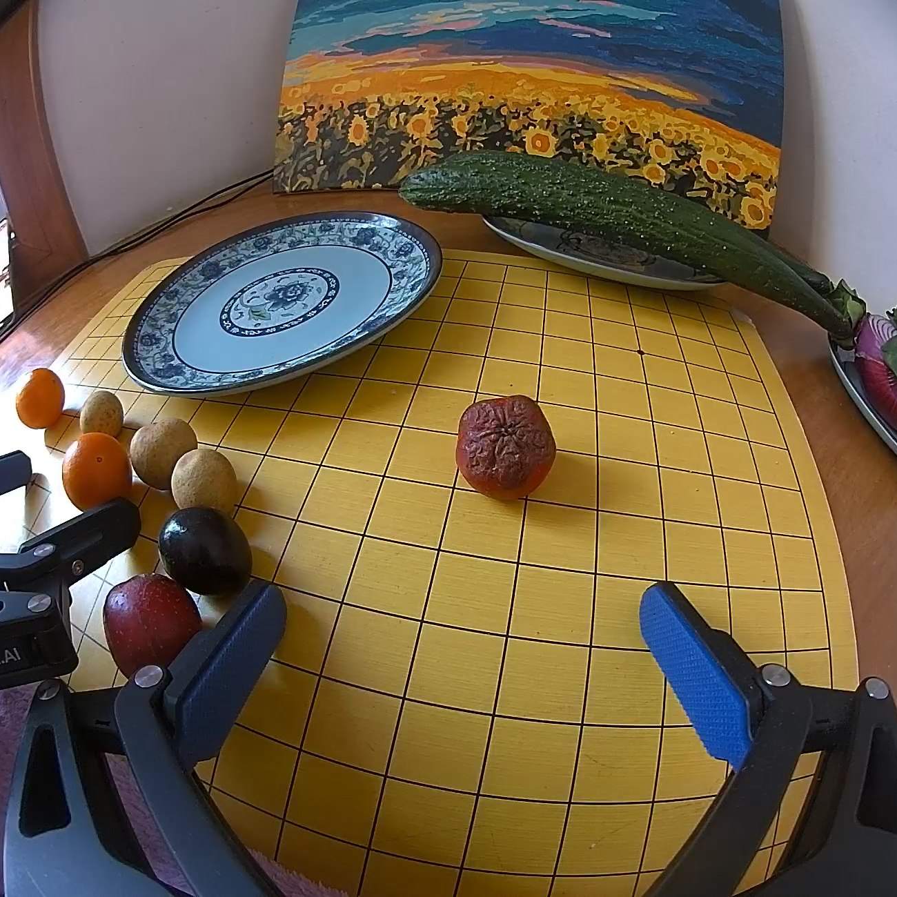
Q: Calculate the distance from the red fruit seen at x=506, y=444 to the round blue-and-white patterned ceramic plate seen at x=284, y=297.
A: I'd say 158 millimeters.
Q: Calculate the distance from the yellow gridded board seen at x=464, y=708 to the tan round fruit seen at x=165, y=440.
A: I'd say 126 millimeters.
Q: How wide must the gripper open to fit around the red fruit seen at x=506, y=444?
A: 28 millimeters
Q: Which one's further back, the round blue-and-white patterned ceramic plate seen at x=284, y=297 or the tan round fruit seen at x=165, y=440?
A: That would be the round blue-and-white patterned ceramic plate.
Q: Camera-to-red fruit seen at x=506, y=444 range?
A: The camera is 115 millimeters from the red fruit seen at x=506, y=444.
